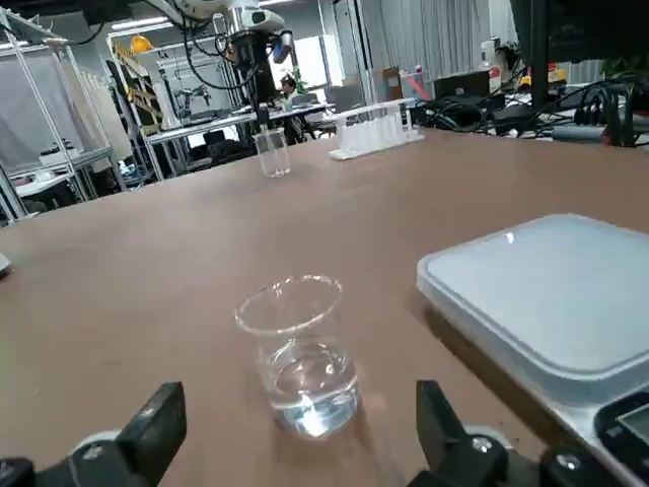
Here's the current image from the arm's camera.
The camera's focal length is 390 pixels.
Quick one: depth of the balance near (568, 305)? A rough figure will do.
about 21 cm
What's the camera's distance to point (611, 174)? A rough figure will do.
about 48 cm
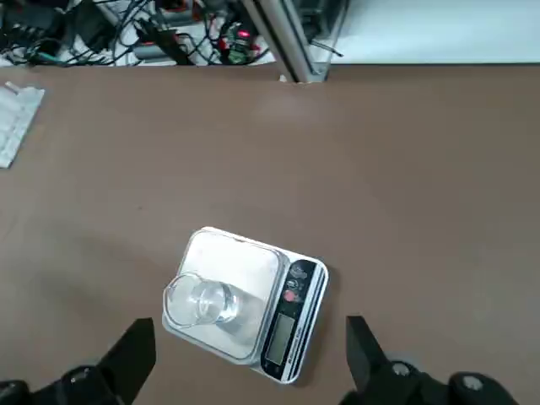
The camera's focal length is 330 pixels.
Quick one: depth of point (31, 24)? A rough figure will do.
about 85 cm
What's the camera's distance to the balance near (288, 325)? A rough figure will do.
about 39 cm
